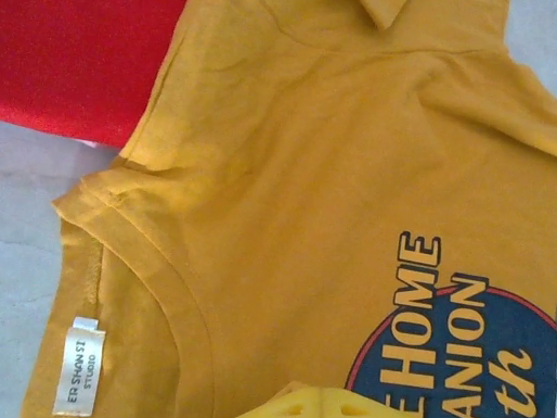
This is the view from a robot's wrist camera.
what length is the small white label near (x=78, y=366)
About 1.8 inches.
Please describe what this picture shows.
A mustard-yellow T-shirt with a printed graphic and a white neck label lies on a pale surface beside a red item, with part of a yellow gripper visible at the bottom edge.
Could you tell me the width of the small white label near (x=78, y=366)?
About 0.7 inches.
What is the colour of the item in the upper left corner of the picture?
The item in the upper left corner is red.
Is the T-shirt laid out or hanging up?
Laid out on a surface
